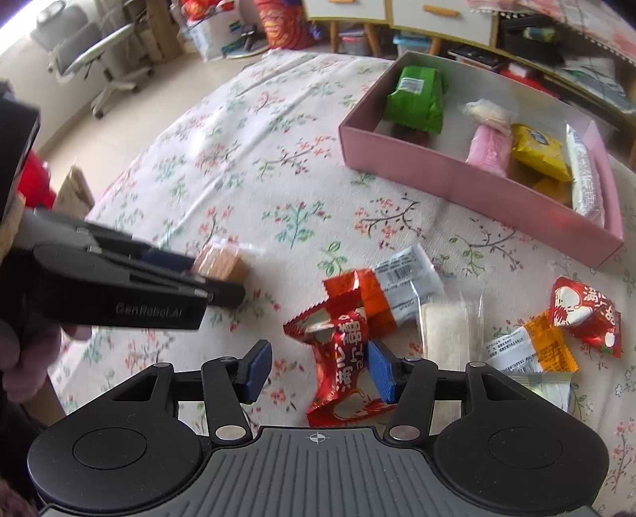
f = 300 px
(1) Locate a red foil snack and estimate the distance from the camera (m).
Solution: column 345, row 366, 0.128 m
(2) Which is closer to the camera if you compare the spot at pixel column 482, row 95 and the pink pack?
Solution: The pink pack.
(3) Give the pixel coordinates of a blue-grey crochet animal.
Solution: No blue-grey crochet animal in view, so I can't say.
